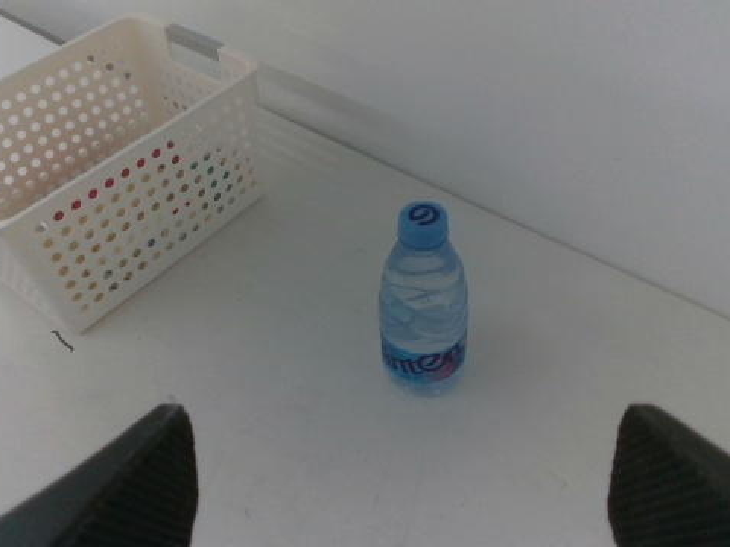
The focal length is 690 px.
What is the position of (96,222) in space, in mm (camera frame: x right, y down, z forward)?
(-207, -39, 529)

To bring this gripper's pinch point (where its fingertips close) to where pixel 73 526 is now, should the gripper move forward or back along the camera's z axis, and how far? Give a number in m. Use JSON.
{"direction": "back", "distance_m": 0.040}

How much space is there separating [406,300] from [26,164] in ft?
1.39

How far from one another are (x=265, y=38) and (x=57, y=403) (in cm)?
43.5

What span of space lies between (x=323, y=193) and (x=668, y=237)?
0.33 meters

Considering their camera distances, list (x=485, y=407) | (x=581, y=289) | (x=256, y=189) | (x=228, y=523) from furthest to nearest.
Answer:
(x=256, y=189)
(x=581, y=289)
(x=485, y=407)
(x=228, y=523)

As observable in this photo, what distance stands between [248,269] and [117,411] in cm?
17.3

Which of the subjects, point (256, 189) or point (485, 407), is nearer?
point (485, 407)

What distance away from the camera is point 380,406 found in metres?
0.53

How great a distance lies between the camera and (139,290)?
0.62 meters

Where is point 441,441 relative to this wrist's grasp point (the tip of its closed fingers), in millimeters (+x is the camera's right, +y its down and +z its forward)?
(50, 91, 385)

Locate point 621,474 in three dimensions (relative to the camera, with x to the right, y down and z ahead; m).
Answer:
(0.042, 0.033, 0.114)

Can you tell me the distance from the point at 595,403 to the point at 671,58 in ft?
0.83

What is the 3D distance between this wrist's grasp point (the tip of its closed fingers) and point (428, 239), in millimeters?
310

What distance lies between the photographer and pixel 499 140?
618 millimetres

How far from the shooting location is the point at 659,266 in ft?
1.93

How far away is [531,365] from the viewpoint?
549 millimetres

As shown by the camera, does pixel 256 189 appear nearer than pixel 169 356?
No

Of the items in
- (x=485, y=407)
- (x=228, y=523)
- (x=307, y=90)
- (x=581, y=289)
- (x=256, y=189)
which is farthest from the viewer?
(x=307, y=90)

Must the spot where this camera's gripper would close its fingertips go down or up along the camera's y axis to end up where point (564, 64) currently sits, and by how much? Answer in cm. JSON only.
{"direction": "up", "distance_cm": 19.2}

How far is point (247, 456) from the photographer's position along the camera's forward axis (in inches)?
19.66

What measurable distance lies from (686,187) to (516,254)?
158mm

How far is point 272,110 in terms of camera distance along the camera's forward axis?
82.0cm

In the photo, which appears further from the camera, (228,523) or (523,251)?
(523,251)

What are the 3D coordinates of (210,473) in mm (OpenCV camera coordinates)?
(-111, 143, 491)

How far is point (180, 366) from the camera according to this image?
0.56 m

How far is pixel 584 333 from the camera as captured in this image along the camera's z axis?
1.869 ft
